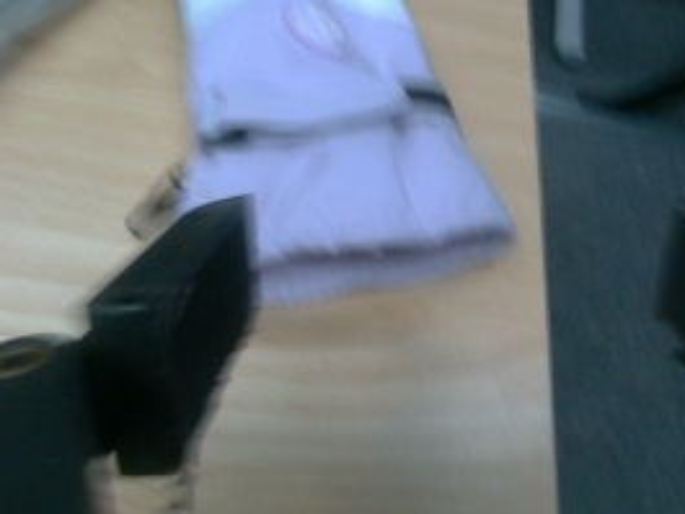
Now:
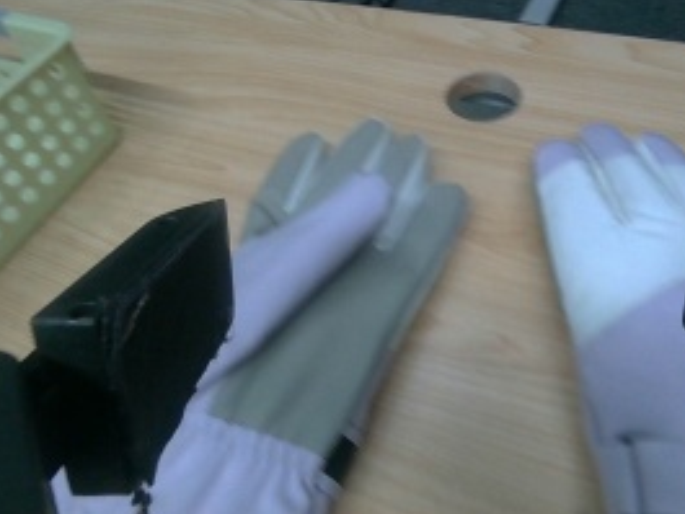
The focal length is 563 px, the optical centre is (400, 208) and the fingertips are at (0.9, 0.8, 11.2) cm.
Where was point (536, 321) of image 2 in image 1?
[169, 56]
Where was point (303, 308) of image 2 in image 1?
out of view
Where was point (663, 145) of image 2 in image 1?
out of view
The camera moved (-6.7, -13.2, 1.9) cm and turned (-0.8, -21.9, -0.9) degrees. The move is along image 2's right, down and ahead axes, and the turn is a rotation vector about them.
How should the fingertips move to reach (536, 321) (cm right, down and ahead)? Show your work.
Same point in image 1: (169, 56)
Lens distortion: small
Without the rotation = (169, 56) rotated by (0.8, 21.9, 0.9) degrees = (398, 57)
Disparity in y = 57 − 321 = -264 px
Pixels from centre = 57 − 208 = -151 px
Depth = (focal length × move down − pixels from centre × move ahead) / disparity = (563 × (-13.2) − (-151) × 1.9) / (-264) = (-7431.6 − (-286.9)) / (-264) = -7144.7 / (-264) = 27.1 cm
Right of the camera = (x − centre x) × depth / focal length = (536 − 400) × 27.1 / 563 = 6.5 cm
Down from the camera = (y − centre y) × depth / focal length = (321 − 208) × 27.1 / 563 = 5.4 cm
From the fingertips = (right, down, depth) − fingertips = (6.5, 5.4, 27.1) − (0.9, 0.8, 11.2) = (5.6, 4.6, 15.9) cm
Between the fingers? no
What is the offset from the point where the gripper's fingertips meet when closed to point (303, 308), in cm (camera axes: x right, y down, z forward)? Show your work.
Same point in image 1: out of view, so can't triangulate
Depth by eye ≈ 26.0 cm
Right of the camera = (x − centre x) × depth / focal length = (303 − 400) × 26.0 / 563 = -4.5 cm
Down from the camera = (y − centre y) × depth / focal length = (308 − 208) × 26.0 / 563 = 4.6 cm
From the fingertips = (right, down, depth) − fingertips = (-4.5, 4.6, 26.0) − (0.9, 0.8, 11.2) = (-5.4, 3.8, 14.8) cm
Between the fingers? no
